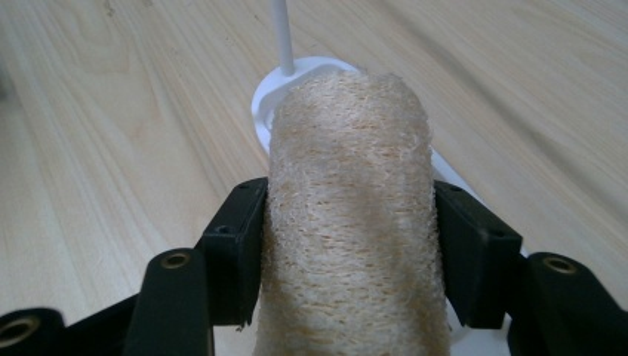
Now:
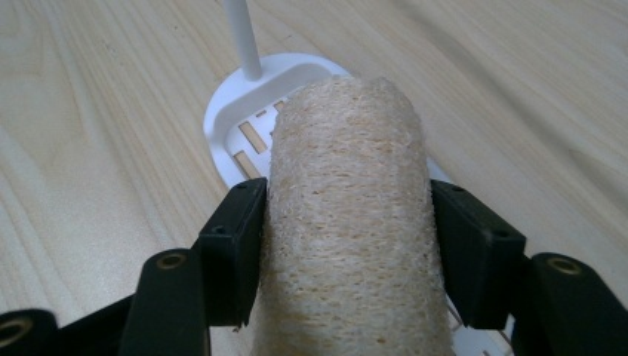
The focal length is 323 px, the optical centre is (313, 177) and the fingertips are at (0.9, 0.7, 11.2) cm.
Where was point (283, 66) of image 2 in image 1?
[310, 65]
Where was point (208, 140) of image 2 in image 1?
[253, 119]
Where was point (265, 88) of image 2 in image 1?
[296, 81]
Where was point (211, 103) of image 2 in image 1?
[256, 92]
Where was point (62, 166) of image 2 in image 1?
[145, 139]
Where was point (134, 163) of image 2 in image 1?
[196, 136]
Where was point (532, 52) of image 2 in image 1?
[506, 59]
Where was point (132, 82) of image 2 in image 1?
[194, 78]
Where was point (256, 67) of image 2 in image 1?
[291, 65]
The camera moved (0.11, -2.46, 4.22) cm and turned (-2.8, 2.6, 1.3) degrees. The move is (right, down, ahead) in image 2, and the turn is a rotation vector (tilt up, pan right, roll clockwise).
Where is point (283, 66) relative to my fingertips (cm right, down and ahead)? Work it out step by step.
Match in image 1: (310, 65)
Lens distortion: small
Without the rotation = (310, 65) rotated by (2.8, -2.6, -1.3) degrees = (292, 47)
Disparity in y = 47 - 66 = -19 px
Pixels from centre = 47 - 177 = -130 px
Depth = (focal length × move down - pixels from centre × move ahead) / disparity = (323 × (-2.46) - (-130) × 4.22) / (-19) = (-794.58 - (-548.6)) / (-19) = -245.98 / (-19) = 12.9 cm
Right of the camera = (x - centre x) × depth / focal length = (283 - 313) × 12.9 / 323 = -1.2 cm
Down from the camera = (y - centre y) × depth / focal length = (66 - 177) × 12.9 / 323 = -4.4 cm
Offset = (right, down, depth) - fingertips = (-1.2, -4.4, 12.9) - (0.9, 0.7, 11.2) = (-2.1, -5.1, 1.7) cm
Would the fingertips close on that exact spot? no
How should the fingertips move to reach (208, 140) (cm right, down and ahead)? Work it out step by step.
Match in image 1: (253, 119)
Lens distortion: small
Without the rotation = (253, 119) rotated by (2.8, -2.6, -1.3) degrees = (235, 103)
Disparity in y = 103 - 140 = -37 px
Pixels from centre = 103 - 177 = -74 px
Depth = (focal length × move down - pixels from centre × move ahead) / disparity = (323 × (-2.46) - (-74) × 4.22) / (-37) = (-794.58 - (-312.28)) / (-37) = -482.3 / (-37) = 13.0 cm
Right of the camera = (x - centre x) × depth / focal length = (208 - 313) × 13.0 / 323 = -4.2 cm
Down from the camera = (y - centre y) × depth / focal length = (140 - 177) × 13.0 / 323 = -1.5 cm
Offset = (right, down, depth) - fingertips = (-4.2, -1.5, 13.0) - (0.9, 0.7, 11.2) = (-5.1, -2.2, 1.8) cm
Would the fingertips close on that exact spot? no
